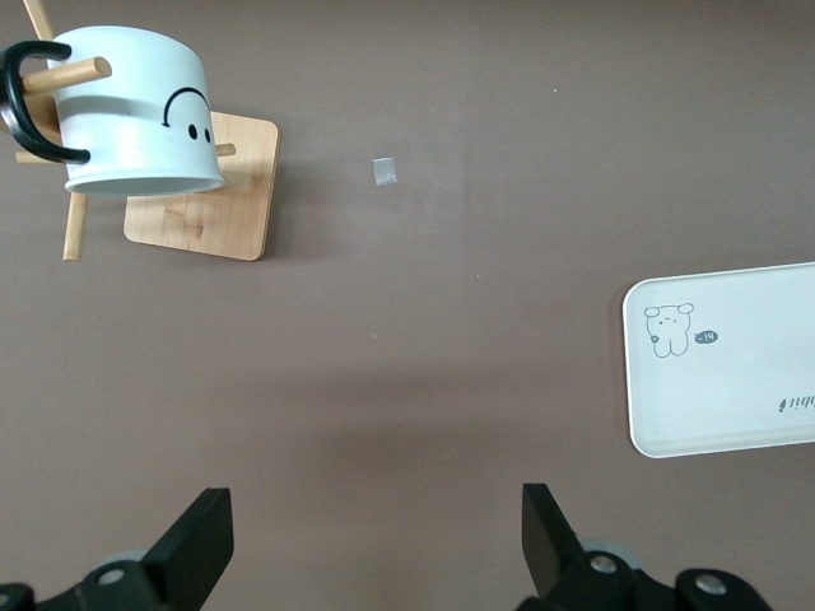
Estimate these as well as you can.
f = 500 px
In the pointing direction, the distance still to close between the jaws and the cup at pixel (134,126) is 13.1 cm.
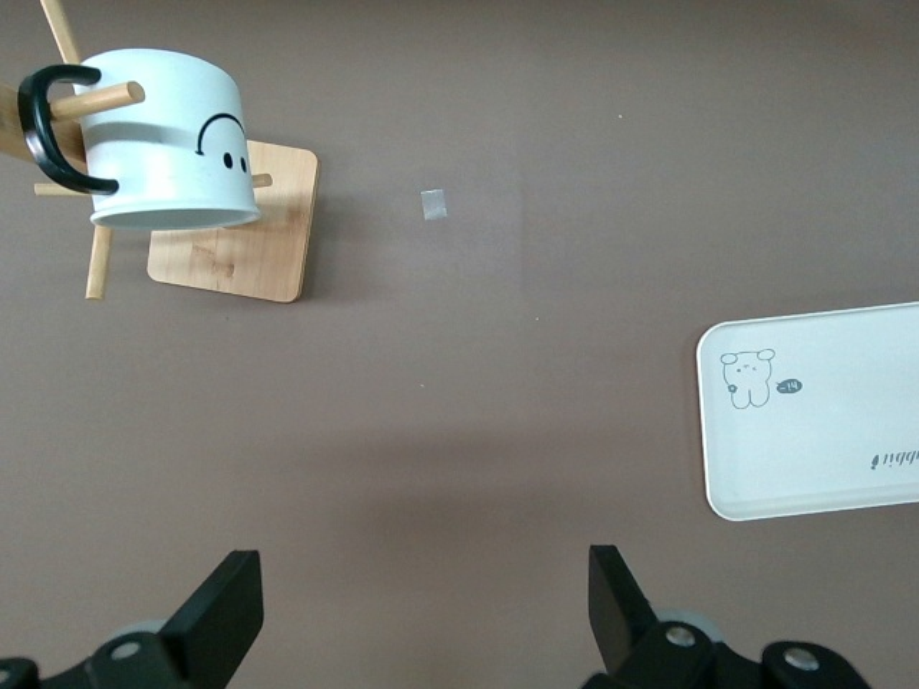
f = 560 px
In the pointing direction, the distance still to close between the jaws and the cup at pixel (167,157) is 14.6 cm.
